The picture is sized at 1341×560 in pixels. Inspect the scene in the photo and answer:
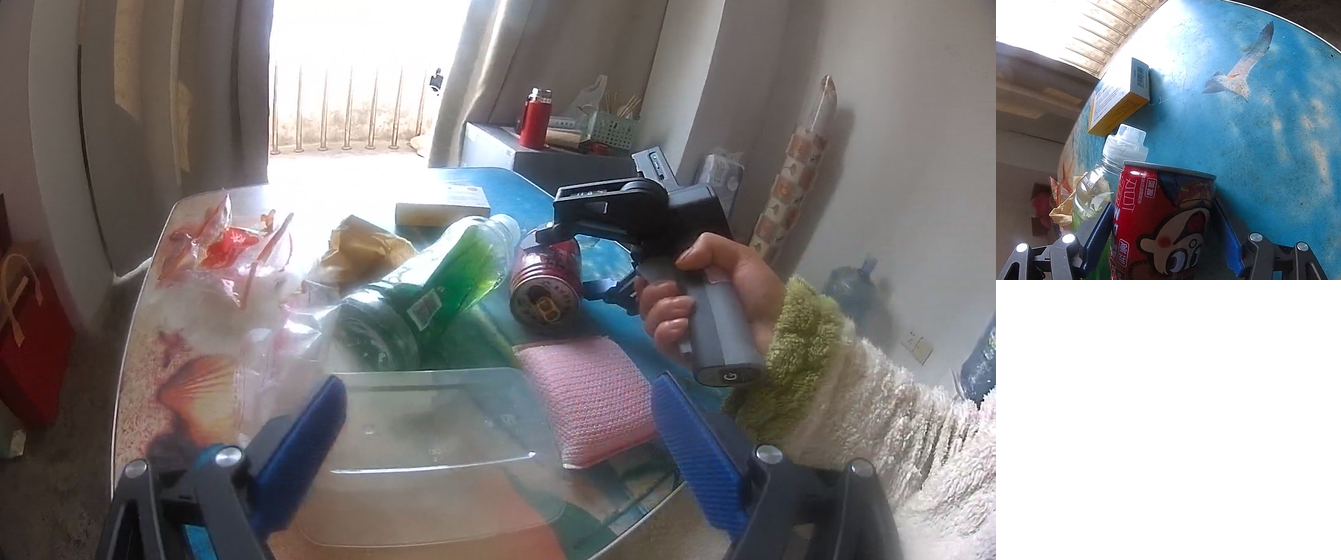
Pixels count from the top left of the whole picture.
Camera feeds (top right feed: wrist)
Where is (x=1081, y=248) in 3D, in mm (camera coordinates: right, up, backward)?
(-42, -51, -64)

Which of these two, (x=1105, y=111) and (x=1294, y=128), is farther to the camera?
(x=1105, y=111)

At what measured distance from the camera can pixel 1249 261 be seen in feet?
0.191

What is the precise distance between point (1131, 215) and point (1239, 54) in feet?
0.492

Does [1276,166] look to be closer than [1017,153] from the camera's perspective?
Yes

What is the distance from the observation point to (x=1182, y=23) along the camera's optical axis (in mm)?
204

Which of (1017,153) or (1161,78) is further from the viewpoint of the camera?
(1017,153)

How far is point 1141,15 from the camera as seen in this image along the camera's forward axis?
162.3cm

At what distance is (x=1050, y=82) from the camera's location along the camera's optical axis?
809 millimetres

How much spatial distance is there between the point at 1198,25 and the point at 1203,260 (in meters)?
0.243

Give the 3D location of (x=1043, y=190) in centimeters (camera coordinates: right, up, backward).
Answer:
(-95.7, -35.4, -105.0)

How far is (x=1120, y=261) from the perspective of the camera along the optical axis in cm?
8.0

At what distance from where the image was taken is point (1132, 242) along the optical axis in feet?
0.259

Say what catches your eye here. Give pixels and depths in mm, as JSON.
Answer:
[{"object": "red can", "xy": [1163, 234], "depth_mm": 79}]

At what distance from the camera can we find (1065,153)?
0.416 m

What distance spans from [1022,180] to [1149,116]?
4.160 ft

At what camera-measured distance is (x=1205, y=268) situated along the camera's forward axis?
101mm

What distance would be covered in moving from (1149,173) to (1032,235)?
1695mm
